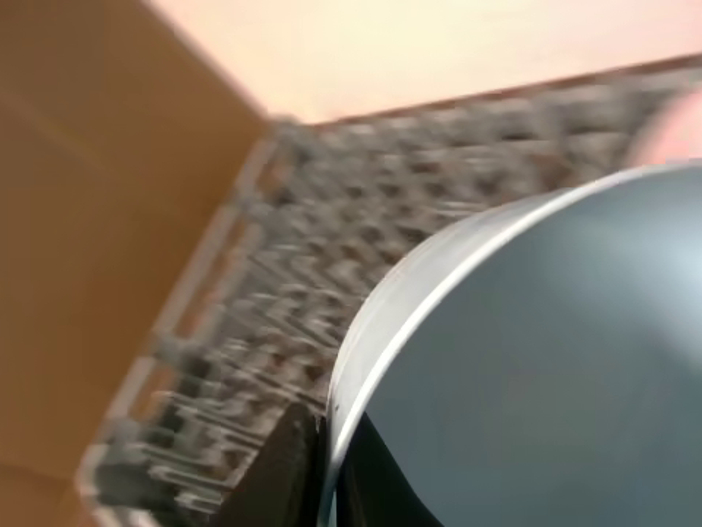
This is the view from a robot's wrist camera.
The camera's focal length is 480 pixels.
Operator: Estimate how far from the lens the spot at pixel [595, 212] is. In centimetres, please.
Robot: 11.3
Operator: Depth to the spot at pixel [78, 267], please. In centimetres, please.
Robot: 58.0
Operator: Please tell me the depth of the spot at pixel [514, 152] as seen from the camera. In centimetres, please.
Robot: 43.1
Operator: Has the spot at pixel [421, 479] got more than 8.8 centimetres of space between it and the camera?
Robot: Yes.
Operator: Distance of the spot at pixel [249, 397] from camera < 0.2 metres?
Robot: No.
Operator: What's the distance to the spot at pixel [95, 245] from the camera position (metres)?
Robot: 0.595
